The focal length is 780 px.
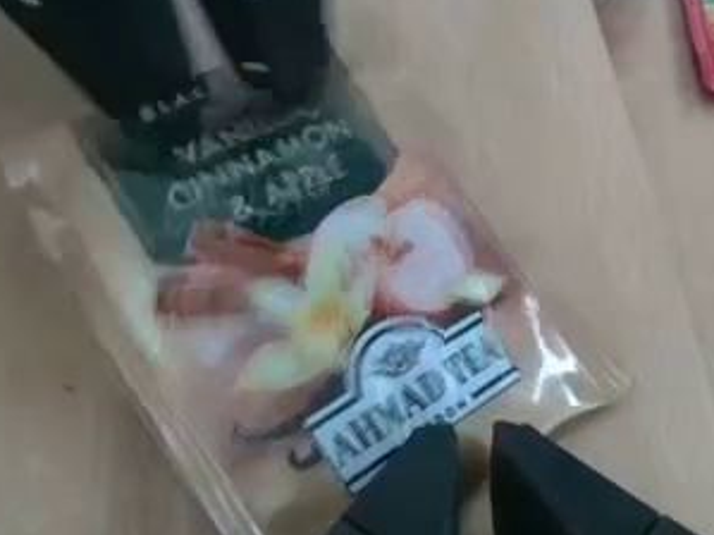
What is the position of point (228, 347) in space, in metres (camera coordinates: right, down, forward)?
(-0.020, 0.012, 0.119)

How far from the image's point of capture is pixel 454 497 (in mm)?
81

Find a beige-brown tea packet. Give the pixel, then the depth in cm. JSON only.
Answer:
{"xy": [318, 326], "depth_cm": 12.1}

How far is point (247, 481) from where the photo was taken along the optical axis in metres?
0.112

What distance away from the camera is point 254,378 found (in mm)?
118

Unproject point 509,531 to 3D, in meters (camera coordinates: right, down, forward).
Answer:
(0.018, 0.032, 0.091)

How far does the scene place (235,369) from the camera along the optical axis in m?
0.118

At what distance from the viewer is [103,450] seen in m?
0.121

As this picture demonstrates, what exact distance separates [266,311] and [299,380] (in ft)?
0.040

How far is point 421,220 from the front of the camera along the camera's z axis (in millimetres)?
130

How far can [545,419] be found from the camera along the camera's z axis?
0.389 ft

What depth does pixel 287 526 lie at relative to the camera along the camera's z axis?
0.359 feet
